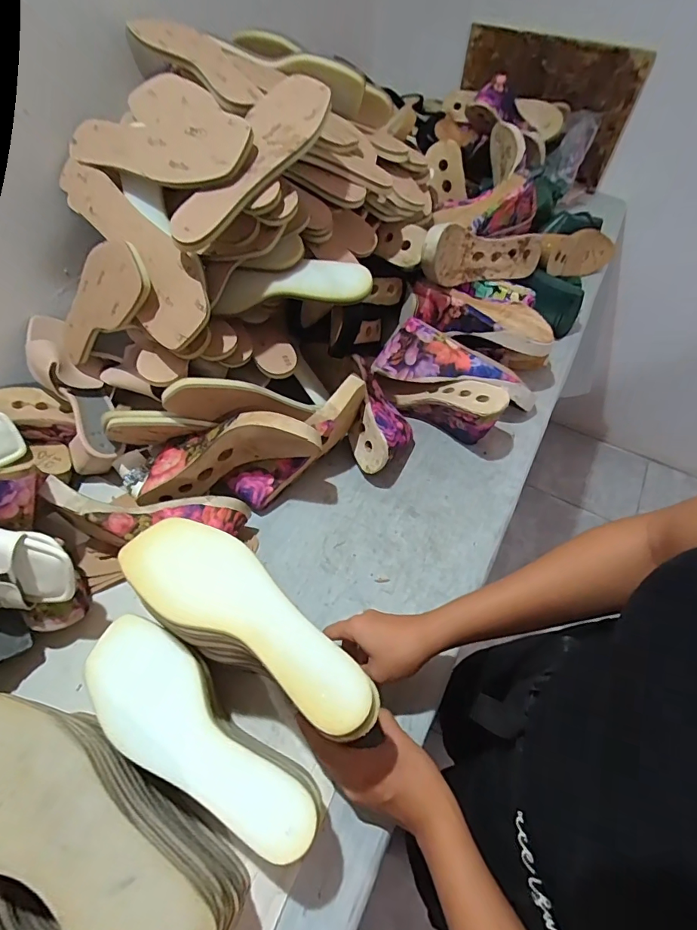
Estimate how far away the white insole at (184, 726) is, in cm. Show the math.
Edges: (97, 640), (306, 852)
Actual size: about 24.0 cm
Size in pixels = sqrt((306 - 97)^2 + (852 - 640)^2) = 298 px
Focal length: about 450 px
Depth = focal length * actual size / size in pixels = 450 * 24.0 / 298 = 36.2 cm
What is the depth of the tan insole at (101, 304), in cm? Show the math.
Edges: (120, 241), (77, 367)
Actual size: about 16.0 cm
Size in pixels = sqrt((120 - 77)^2 + (367 - 241)^2) = 133 px
Depth = focal length * actual size / size in pixels = 450 * 16.0 / 133 = 54.1 cm
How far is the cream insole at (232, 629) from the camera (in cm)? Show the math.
Edges: (148, 528), (359, 738)
Actual size: about 24.1 cm
Size in pixels = sqrt((359 - 148)^2 + (738 - 528)^2) = 298 px
Depth = focal length * actual size / size in pixels = 450 * 24.1 / 298 = 36.4 cm
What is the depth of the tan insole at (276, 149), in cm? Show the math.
Edges: (324, 85), (172, 237)
Actual size: about 22.9 cm
Size in pixels = sqrt((324 - 172)^2 + (237 - 85)^2) = 215 px
Depth = focal length * actual size / size in pixels = 450 * 22.9 / 215 = 47.9 cm
